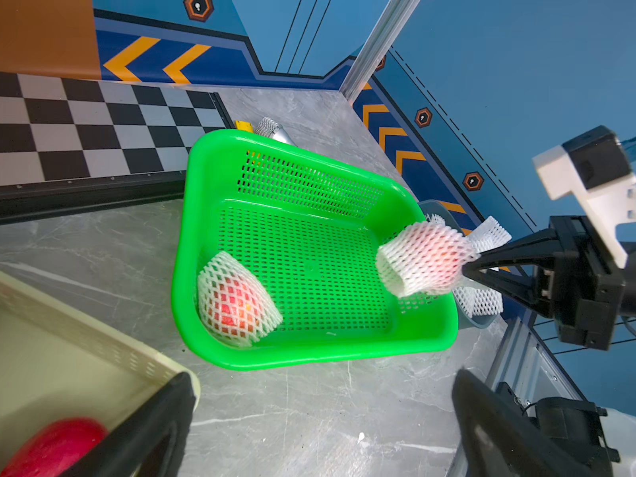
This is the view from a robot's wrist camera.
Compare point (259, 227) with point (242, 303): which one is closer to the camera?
Point (242, 303).
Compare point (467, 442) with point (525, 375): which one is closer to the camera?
Point (467, 442).
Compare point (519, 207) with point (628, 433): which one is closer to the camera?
Point (628, 433).
